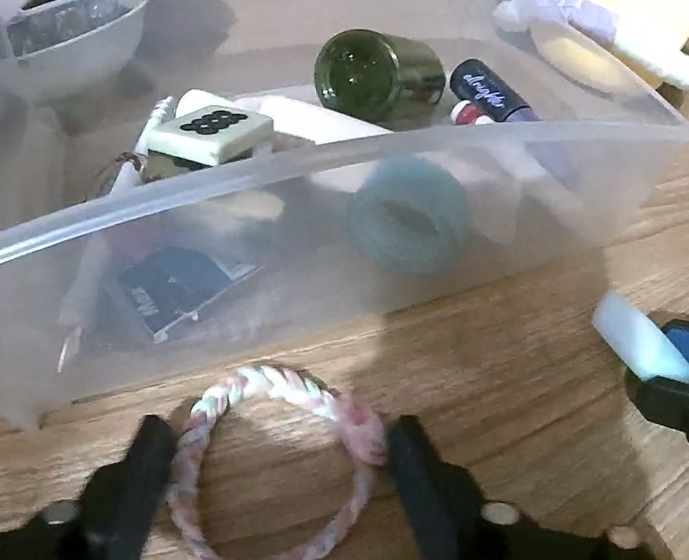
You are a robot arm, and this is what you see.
(1) Tell me how far into the scene point (55, 402) sits, measured from the camera. Report lengths in millimeters.
Solution: around 110 mm
(2) Depth comparison between point (597, 343) and point (381, 440): which is farther?
Solution: point (597, 343)
(3) How far away from the viewer does point (176, 326) sit in millimeters?
Solution: around 106 mm
(4) Estimate the distance from the camera to point (462, 421). Report lengths in millimeters.
Solution: around 131 mm
(5) Depth of point (28, 500) from the viewer in millimeters?
Solution: around 96 mm
(6) Report the depth value at point (22, 499). Report lengths in millimeters.
Solution: around 95 mm
